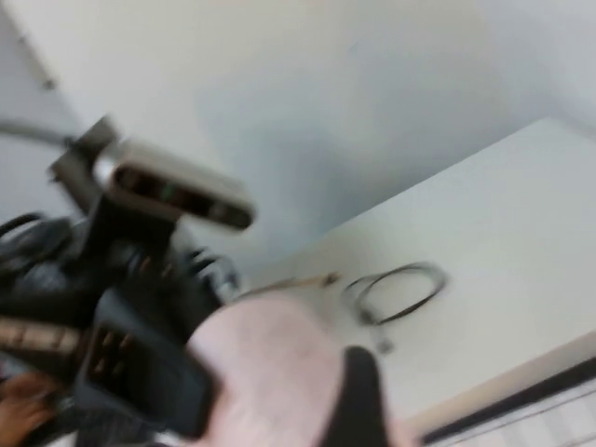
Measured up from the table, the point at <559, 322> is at 0.000 m.
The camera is 0.433 m above the table.
